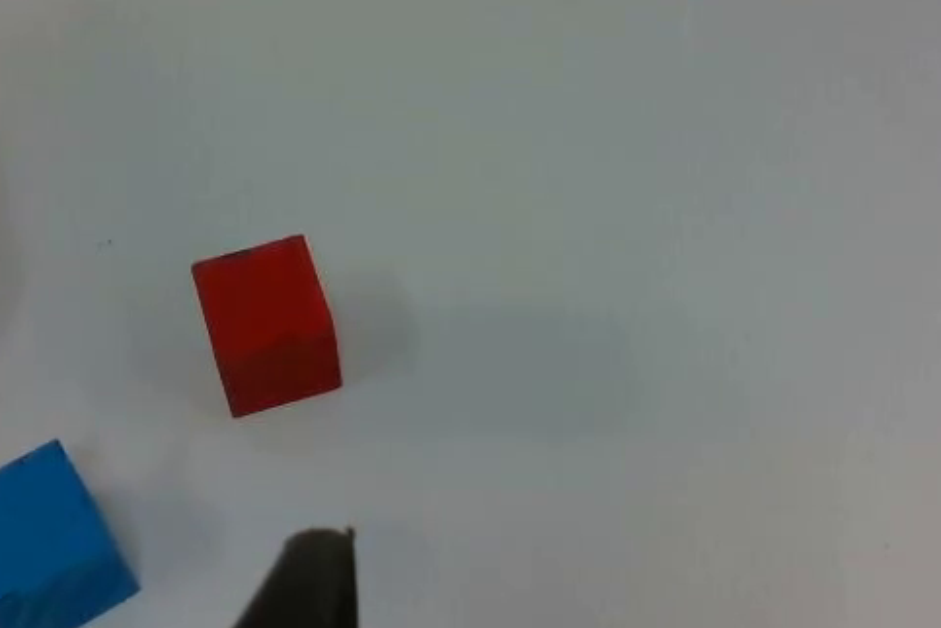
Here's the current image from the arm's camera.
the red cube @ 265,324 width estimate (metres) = 0.048
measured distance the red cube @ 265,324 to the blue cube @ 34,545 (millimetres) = 118
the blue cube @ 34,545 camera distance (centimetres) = 41.9
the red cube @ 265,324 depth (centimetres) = 46.9
